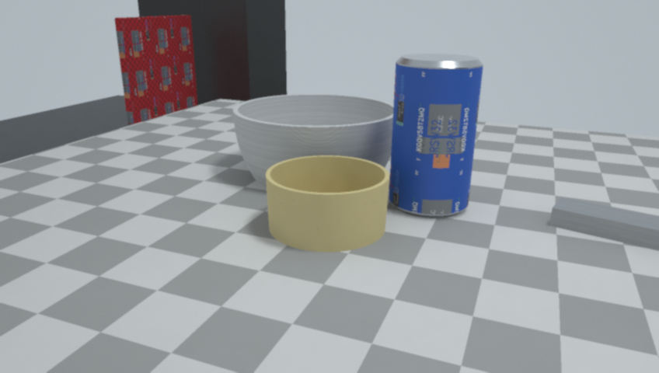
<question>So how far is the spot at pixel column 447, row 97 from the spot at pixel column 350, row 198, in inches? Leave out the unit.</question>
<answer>4.2</answer>
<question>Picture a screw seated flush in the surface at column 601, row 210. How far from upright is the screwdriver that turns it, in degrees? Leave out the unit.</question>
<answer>0</answer>
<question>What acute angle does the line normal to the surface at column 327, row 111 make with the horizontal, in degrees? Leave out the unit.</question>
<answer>6</answer>
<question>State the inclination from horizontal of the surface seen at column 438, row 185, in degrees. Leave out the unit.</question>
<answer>90</answer>
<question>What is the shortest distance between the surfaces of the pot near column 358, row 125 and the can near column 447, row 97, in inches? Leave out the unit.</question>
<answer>0.7</answer>
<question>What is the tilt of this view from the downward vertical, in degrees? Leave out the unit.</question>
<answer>70</answer>
